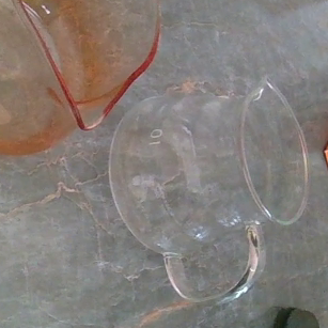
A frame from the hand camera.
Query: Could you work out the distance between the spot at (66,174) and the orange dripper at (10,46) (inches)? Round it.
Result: 3 inches
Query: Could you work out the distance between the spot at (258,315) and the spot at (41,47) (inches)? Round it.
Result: 12 inches
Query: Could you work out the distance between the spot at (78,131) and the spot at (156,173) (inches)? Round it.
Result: 2 inches
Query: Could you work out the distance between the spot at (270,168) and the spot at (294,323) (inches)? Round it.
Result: 8 inches
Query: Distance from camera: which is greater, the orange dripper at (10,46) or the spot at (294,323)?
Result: the spot at (294,323)
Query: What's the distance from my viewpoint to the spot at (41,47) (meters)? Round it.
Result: 0.14 meters
